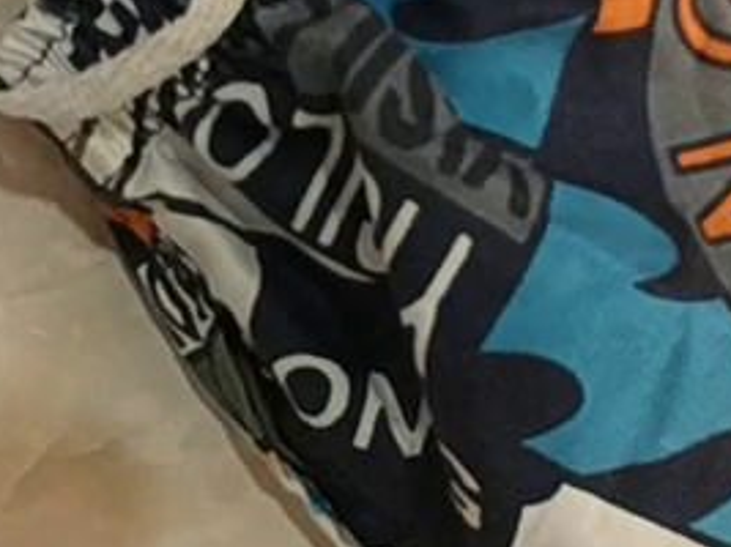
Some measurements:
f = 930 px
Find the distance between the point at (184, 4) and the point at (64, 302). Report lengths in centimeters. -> 6.1 centimeters
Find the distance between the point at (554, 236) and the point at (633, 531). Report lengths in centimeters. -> 4.3 centimeters
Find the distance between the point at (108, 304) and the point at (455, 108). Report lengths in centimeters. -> 7.1 centimeters
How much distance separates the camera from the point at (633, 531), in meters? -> 0.122 meters
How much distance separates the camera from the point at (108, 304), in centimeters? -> 15.4 centimeters
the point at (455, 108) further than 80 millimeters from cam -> yes
